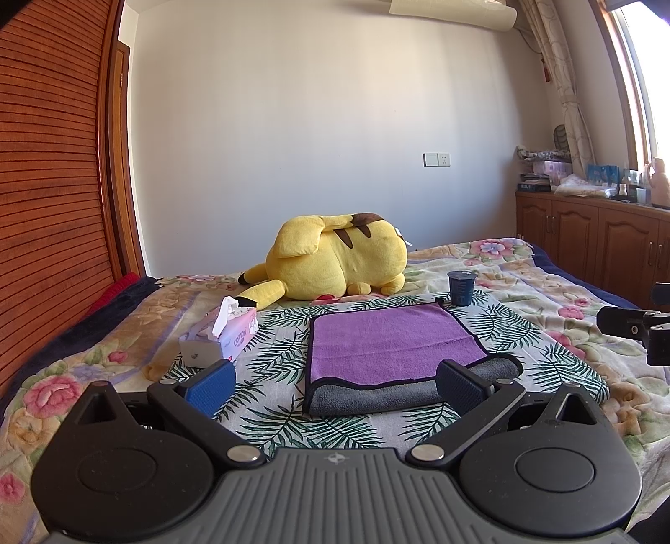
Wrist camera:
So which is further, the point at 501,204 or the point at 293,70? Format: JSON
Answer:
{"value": "point at 501,204"}
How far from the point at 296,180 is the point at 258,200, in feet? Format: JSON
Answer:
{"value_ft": 0.8}
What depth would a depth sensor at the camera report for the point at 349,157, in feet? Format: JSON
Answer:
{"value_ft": 5.5}
